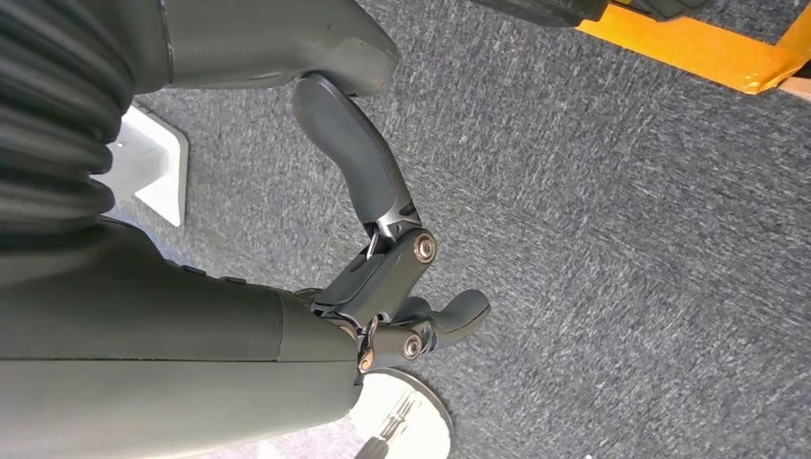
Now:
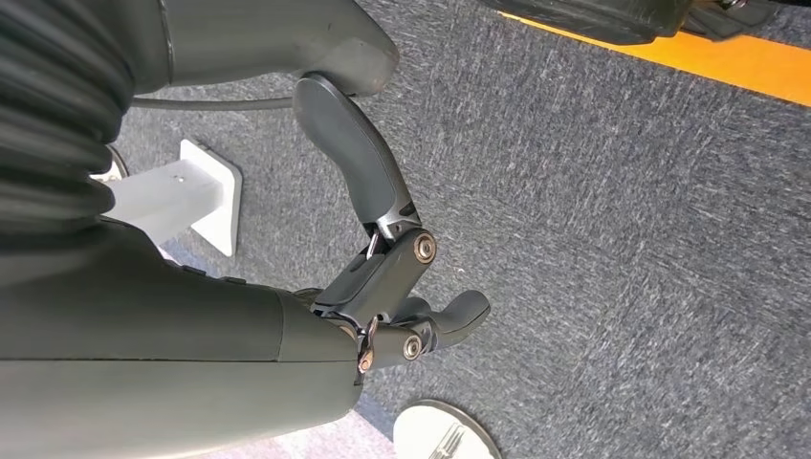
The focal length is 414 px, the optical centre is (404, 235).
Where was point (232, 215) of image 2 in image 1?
[179, 183]
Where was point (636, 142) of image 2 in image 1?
[583, 118]
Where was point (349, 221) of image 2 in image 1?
[302, 191]
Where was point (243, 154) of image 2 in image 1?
[188, 119]
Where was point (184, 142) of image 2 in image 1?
hidden
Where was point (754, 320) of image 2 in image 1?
[680, 290]
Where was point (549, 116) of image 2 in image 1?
[501, 89]
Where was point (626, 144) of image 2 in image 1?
[574, 121]
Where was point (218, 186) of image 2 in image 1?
[162, 153]
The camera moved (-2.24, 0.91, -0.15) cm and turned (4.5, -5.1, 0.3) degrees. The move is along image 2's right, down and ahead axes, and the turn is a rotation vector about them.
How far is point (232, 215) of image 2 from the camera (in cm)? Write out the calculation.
Match in image 1: (179, 183)
Lens distortion: small
Corrected for the turn = (179, 183) rotated by (-4.5, 5.1, -0.3) degrees = (226, 218)
Shift in x = 226 − 232 = -6 px, too small to triangulate
Estimated depth ≈ 128.5 cm
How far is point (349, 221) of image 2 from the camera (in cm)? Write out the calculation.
Match in image 1: (302, 191)
Lens distortion: small
Corrected for the turn = (302, 191) rotated by (-4.5, 5.1, -0.3) degrees = (341, 225)
Shift in x = 341 − 349 = -8 px, too small to triangulate
Estimated depth ≈ 106.4 cm
